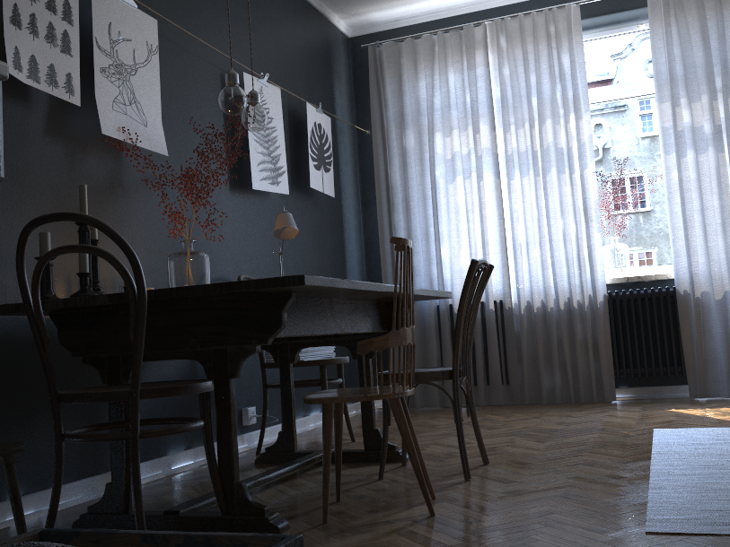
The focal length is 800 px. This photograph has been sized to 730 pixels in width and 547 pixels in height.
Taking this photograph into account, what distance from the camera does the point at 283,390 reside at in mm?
3665

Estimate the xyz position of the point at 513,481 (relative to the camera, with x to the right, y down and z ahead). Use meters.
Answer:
(0.53, 0.74, 2.84)

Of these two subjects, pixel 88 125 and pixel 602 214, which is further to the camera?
pixel 602 214

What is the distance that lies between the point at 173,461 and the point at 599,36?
4323 mm

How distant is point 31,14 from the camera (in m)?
2.88

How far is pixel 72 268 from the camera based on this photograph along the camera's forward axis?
3105 mm

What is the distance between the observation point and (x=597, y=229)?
546 cm

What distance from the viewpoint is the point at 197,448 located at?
3.77 m

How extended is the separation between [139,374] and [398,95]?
432 cm

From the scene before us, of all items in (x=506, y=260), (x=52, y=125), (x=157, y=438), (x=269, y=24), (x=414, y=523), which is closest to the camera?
(x=414, y=523)

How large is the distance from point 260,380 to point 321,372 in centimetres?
66

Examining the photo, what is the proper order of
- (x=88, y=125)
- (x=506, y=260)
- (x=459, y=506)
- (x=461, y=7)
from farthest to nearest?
(x=461, y=7) → (x=506, y=260) → (x=88, y=125) → (x=459, y=506)

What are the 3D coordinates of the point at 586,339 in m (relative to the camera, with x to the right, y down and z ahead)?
(1.50, 0.45, 5.41)

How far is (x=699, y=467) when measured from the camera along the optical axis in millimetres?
2849

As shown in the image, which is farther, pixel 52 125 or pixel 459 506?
pixel 52 125

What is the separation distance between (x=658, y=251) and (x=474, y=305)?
9.94ft

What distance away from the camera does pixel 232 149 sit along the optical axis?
4394 millimetres

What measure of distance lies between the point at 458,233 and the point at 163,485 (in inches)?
125

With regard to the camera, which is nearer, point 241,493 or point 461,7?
point 241,493

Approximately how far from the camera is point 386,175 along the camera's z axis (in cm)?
600

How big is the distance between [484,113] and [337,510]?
3.90 m

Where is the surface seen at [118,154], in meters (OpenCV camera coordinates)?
(-1.07, -0.52, 3.44)

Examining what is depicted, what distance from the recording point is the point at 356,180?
6215 millimetres
